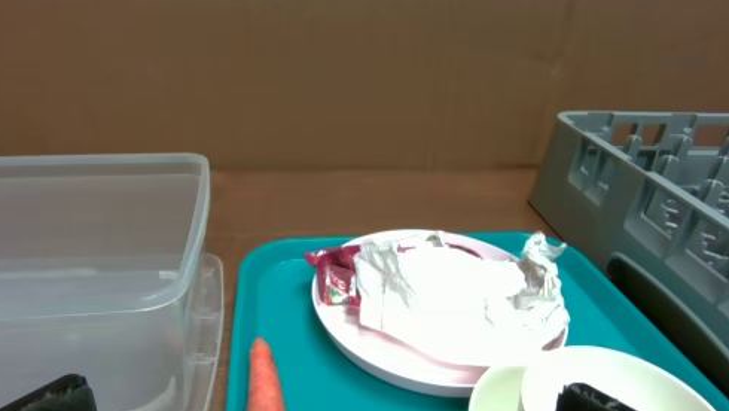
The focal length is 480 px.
- closer to camera (the spot at pixel x=375, y=127 vs the spot at pixel x=445, y=274): The spot at pixel x=445, y=274
- depth to the spot at pixel x=604, y=311: 15.4 inches
- lens-to-spot at pixel x=336, y=291 distance: 14.0 inches
- the spot at pixel x=676, y=408 camera range: 8.0 inches
